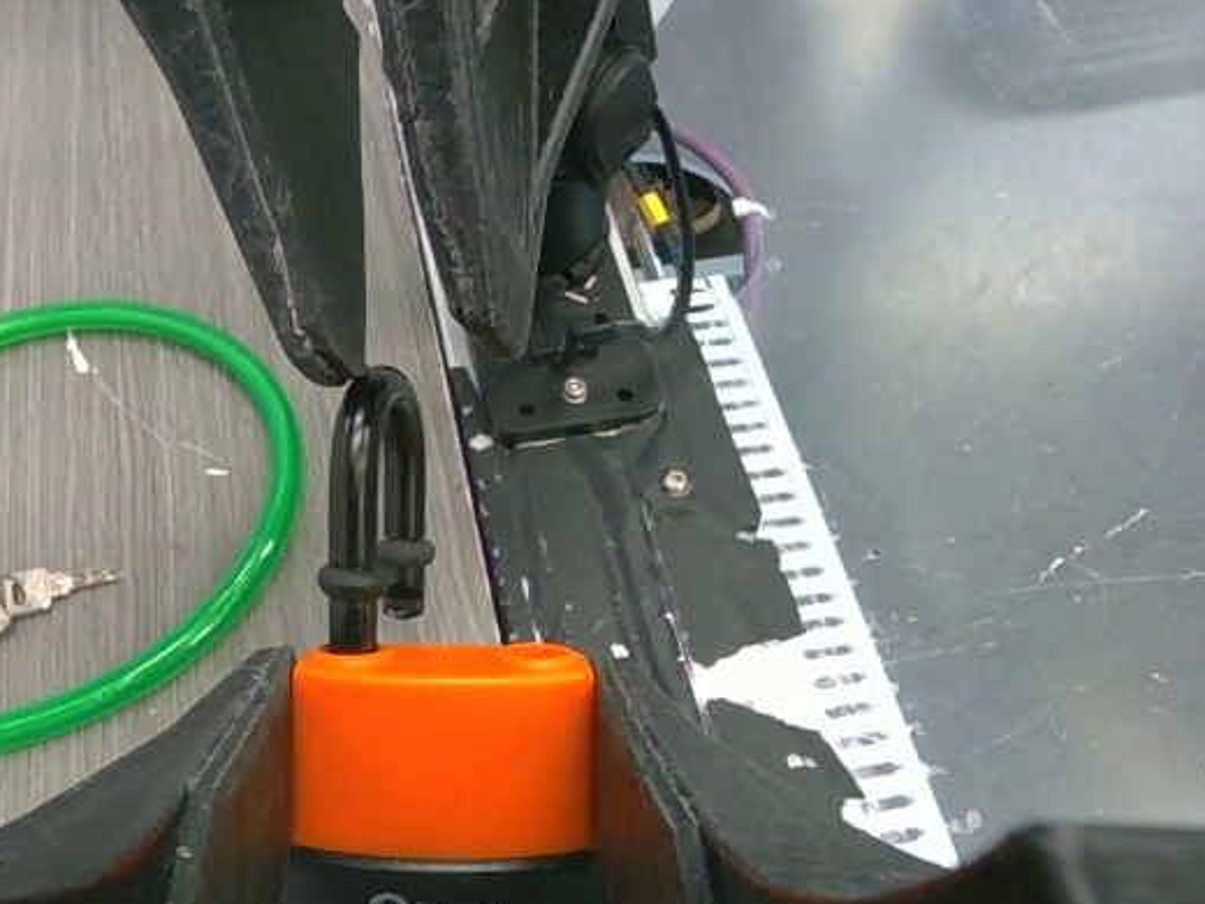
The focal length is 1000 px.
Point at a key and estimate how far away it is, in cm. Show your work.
Pixel: (33, 585)
Endpoints: (3, 598), (116, 570)
Size in the image = √((116 - 3)² + (598 - 570)²) = 116 px
Physical size ≈ 4.1 cm
Depth = focal length × physical size / size in the image = 1000 × 4.1 / 116 = 35.3 cm
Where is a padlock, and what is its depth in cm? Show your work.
Pixel: (436, 884)
Endpoints: (295, 669), (592, 669)
Size in the image = 592 - 295 = 297 px
Physical size ≈ 4.0 cm
Depth = focal length × physical size / size in the image = 1000 × 4.0 / 297 = 13.5 cm
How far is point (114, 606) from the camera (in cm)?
36.5
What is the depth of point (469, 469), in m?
0.397
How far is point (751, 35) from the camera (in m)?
0.516
